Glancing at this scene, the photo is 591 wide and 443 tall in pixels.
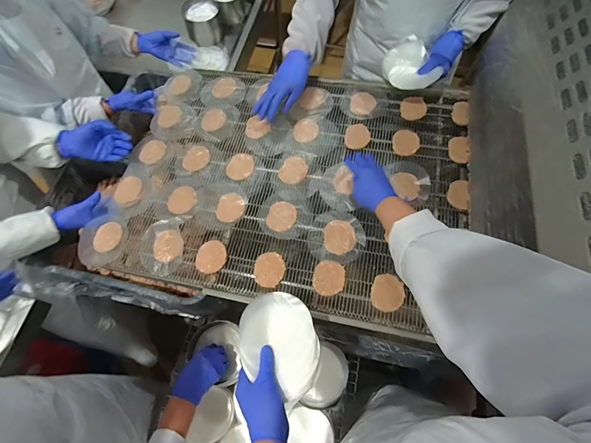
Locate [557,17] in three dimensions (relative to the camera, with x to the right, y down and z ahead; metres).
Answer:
(0.429, -0.333, 0.516)

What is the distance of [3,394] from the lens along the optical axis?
0.49 metres

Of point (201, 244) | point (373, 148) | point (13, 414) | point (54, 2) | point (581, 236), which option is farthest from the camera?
point (54, 2)

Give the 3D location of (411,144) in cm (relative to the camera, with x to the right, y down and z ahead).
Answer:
(27.6, -18.3, 74.9)

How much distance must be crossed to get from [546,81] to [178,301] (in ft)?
2.75

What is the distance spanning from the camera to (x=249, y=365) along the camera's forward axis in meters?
0.49

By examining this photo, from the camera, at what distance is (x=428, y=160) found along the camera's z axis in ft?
2.42

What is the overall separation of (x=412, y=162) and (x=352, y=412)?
0.74 meters

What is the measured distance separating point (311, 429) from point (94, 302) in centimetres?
74.1

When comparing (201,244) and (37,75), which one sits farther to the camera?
(37,75)

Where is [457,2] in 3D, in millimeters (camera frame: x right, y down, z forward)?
(373, -504, 725)

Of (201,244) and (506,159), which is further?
(201,244)

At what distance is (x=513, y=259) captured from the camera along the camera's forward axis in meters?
0.34

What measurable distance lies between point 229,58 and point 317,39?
59.7cm

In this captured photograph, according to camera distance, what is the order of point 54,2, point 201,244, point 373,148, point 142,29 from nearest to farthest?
1. point 201,244
2. point 373,148
3. point 54,2
4. point 142,29

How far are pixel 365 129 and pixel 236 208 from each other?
36.9 centimetres

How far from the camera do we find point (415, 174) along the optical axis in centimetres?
71.0

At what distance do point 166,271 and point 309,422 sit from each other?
0.50 m

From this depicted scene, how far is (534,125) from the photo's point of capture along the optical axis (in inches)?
18.89

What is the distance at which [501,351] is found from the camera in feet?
0.95

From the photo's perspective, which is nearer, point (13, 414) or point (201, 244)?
point (13, 414)

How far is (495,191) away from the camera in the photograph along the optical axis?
54.2cm

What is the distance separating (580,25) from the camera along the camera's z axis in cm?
48.2
